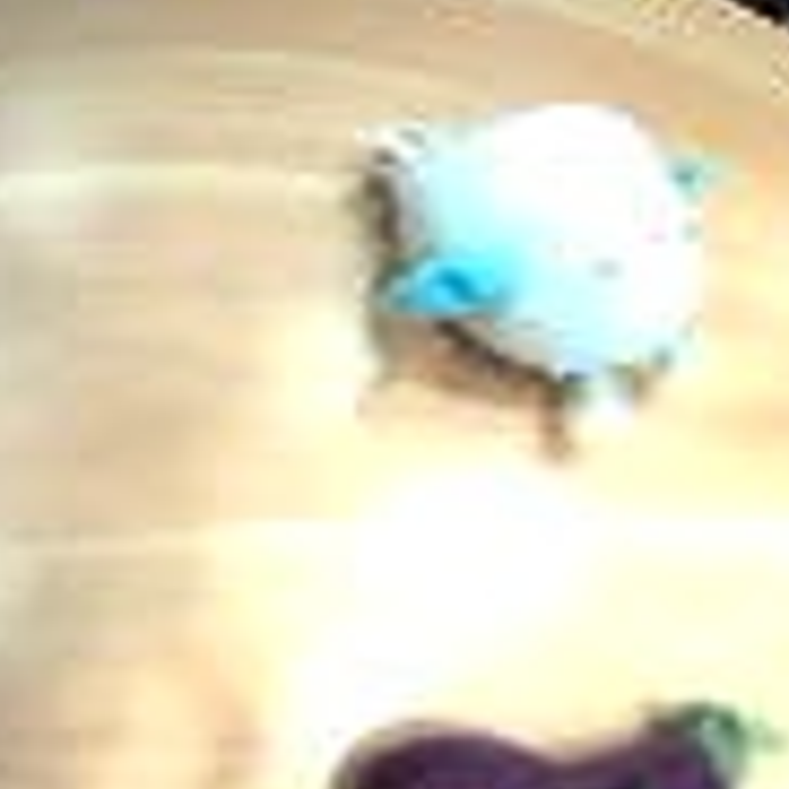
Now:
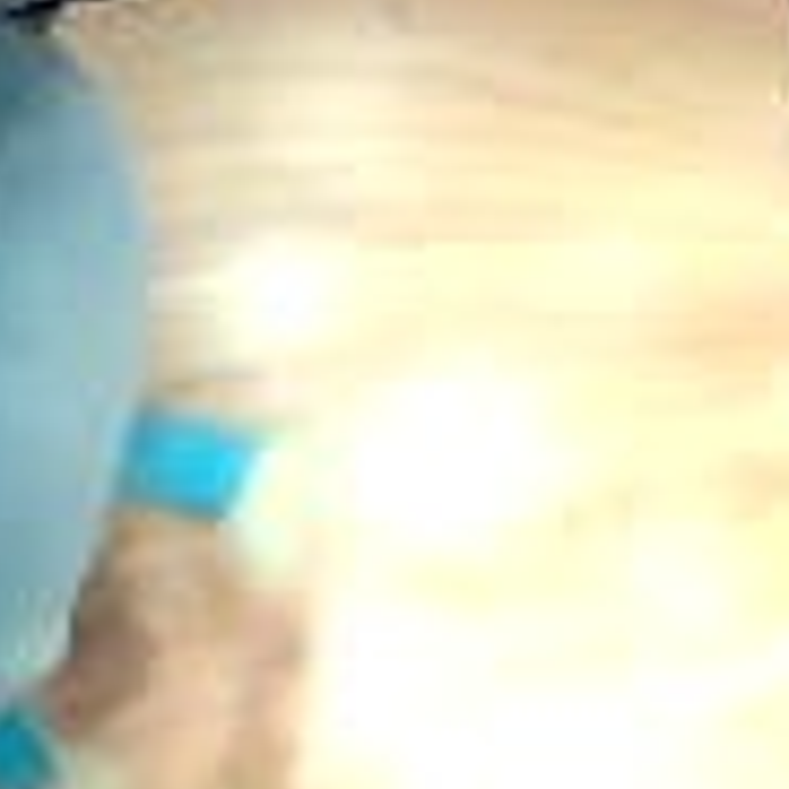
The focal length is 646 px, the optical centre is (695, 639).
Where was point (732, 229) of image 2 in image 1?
out of view
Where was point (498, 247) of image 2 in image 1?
[757, 279]
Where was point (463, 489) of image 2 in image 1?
[734, 384]
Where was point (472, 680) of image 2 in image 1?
[725, 477]
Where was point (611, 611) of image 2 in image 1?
out of view
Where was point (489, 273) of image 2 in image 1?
[752, 290]
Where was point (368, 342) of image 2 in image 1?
[700, 301]
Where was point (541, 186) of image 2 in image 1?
[776, 257]
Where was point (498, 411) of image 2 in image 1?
[751, 354]
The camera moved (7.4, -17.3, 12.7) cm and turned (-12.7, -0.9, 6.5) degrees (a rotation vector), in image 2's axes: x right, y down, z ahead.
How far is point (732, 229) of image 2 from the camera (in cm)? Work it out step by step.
Same point in image 1: out of view, so can't triangulate
Depth by eye: about 21.9 cm
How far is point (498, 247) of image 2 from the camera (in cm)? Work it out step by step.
Same point in image 1: (757, 279)
Lens distortion: too large to triangulate
Depth by eye: about 17.4 cm
